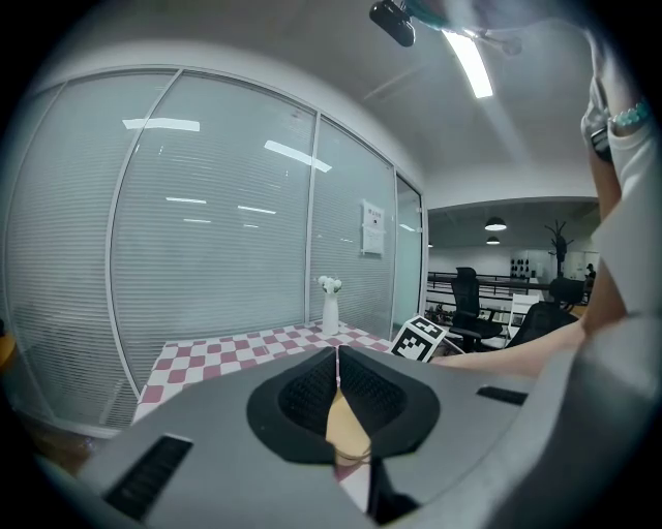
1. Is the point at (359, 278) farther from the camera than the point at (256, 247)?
Yep
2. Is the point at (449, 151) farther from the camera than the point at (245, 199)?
Yep
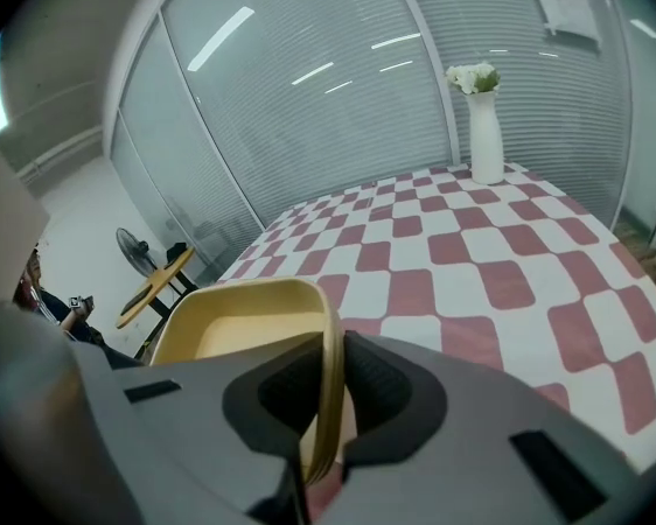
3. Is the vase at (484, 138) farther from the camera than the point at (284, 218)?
Nope
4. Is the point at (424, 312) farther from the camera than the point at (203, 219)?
Nope
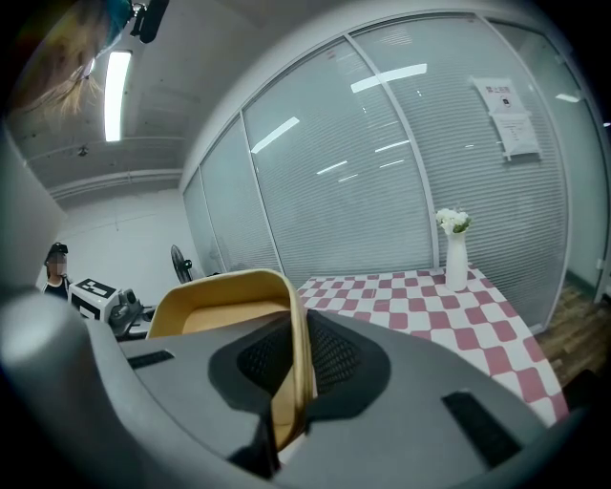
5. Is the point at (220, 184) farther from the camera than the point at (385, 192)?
Yep
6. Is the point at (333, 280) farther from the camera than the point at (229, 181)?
Nope
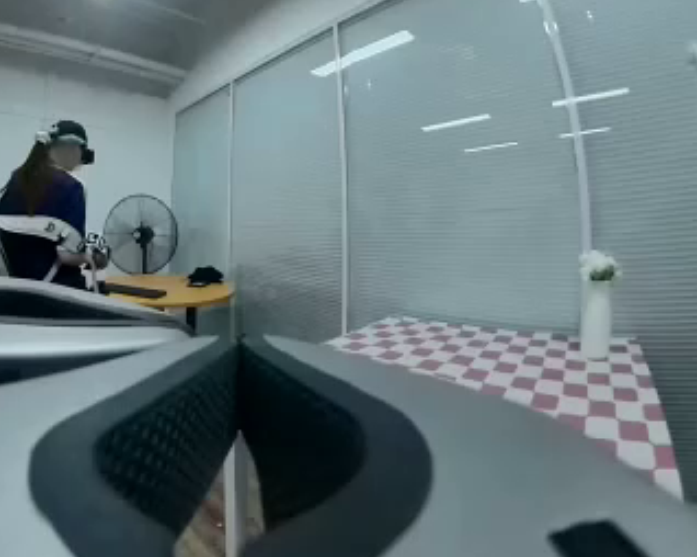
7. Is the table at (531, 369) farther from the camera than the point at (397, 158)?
Nope
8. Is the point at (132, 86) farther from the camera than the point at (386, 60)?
Yep
